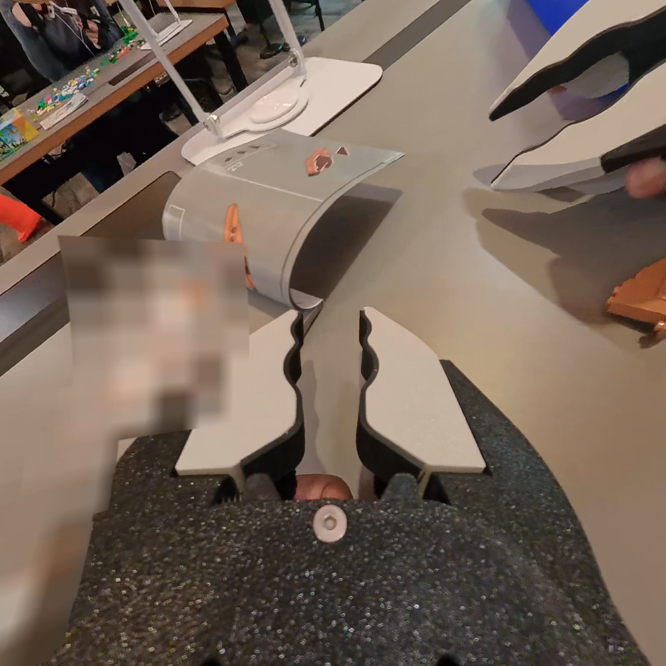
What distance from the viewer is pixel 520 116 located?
0.750 feet

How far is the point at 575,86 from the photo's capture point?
17.0 cm

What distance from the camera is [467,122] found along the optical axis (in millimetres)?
242

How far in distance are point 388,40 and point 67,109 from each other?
4.567 ft

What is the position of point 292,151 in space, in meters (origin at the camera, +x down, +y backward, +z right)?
(-0.135, -0.209, -0.030)

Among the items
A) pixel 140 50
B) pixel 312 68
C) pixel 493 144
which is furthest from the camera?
pixel 140 50

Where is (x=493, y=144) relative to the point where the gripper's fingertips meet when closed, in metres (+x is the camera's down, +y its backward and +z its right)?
(-0.141, -0.078, 0.128)

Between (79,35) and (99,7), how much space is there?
158 mm

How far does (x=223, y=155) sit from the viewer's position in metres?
0.213

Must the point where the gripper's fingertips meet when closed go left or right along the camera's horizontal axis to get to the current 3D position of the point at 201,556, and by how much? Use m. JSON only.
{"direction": "left", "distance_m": 0.021}

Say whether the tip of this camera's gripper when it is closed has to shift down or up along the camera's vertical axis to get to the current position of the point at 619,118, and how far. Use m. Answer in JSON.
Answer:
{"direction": "up", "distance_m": 0.087}

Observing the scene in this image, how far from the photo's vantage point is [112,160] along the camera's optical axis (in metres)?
1.641

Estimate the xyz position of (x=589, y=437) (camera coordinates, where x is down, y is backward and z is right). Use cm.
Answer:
(4.6, -12.4, 11.4)

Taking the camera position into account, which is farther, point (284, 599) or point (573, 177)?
point (573, 177)

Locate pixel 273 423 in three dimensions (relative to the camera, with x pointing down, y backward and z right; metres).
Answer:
(0.024, -0.073, -0.016)

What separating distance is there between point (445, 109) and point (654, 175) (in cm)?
19.4

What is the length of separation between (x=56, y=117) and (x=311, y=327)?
1601 mm

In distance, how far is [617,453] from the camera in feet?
0.391

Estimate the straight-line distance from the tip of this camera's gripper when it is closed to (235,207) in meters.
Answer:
0.096

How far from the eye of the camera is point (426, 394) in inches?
3.19

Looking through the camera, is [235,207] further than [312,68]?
No

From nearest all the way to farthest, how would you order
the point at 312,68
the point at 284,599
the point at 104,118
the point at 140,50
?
the point at 284,599
the point at 312,68
the point at 140,50
the point at 104,118

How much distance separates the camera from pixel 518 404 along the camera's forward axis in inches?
5.41

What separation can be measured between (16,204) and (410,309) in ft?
11.377

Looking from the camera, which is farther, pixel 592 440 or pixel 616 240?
pixel 616 240

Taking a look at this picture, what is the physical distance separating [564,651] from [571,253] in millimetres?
191

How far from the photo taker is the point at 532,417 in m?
0.133
